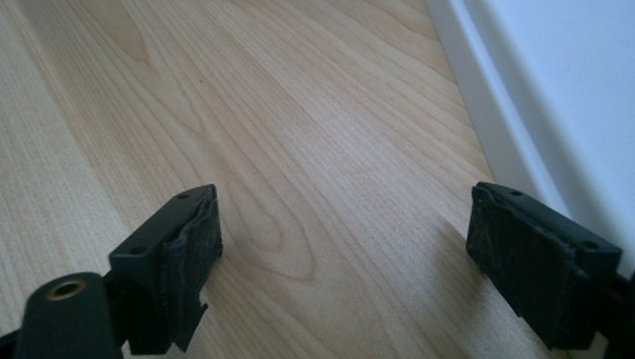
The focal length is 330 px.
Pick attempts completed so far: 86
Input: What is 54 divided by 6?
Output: 54 divided by 6 is 9.
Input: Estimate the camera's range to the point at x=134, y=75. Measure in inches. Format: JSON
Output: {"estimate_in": 5.6}
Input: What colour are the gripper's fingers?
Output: The gripper's fingers are black.
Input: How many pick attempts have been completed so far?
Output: So far, 86 pick attempts have been completed.
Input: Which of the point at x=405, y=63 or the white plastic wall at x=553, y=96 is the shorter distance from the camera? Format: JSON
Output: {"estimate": "white plastic wall at x=553, y=96"}
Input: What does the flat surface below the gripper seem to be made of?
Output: It seems to be made of wood, or something with a wood-grain finish.
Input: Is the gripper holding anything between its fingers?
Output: No, there is nothing between the gripper's fingers.
